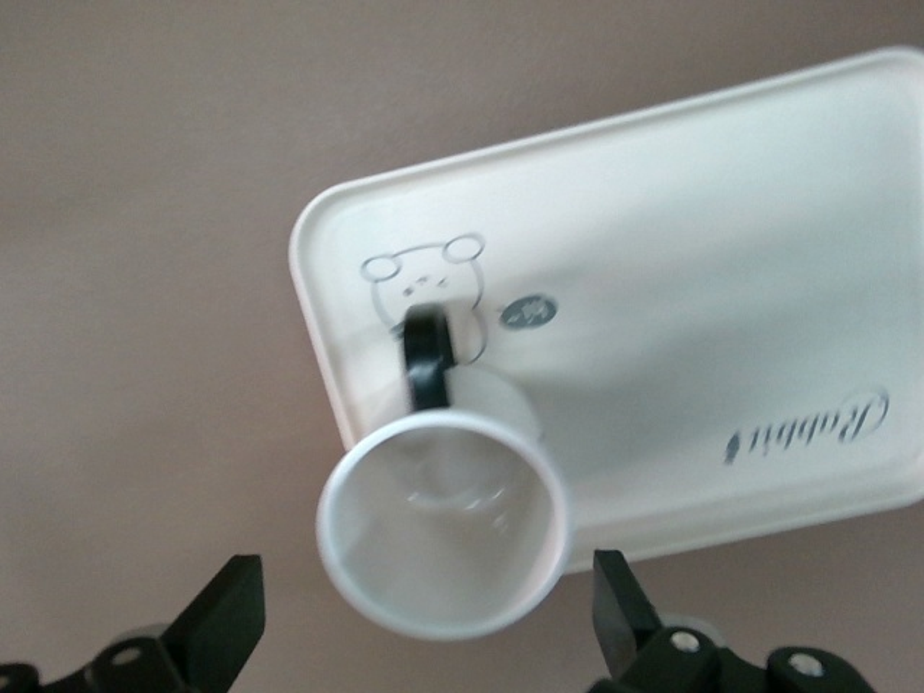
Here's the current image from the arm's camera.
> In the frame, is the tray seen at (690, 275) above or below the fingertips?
The tray seen at (690, 275) appears above the fingertips in the frame.
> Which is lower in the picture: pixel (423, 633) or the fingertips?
In the picture, pixel (423, 633) appears lower than the fingertips.
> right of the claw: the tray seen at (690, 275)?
yes
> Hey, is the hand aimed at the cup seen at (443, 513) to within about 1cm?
no
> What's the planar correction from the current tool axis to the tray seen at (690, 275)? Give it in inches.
Go 4.7in right and 3.6in up.
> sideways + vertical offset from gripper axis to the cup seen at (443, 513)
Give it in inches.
It's 0.1in left and 1.3in down in the gripper's frame.
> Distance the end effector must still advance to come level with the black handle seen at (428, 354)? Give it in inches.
Around 2.0in forward.
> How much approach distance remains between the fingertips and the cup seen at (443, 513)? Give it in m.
0.126m ahead.
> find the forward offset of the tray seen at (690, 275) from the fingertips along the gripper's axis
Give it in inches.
Roughly 4.6in ahead of the tips.
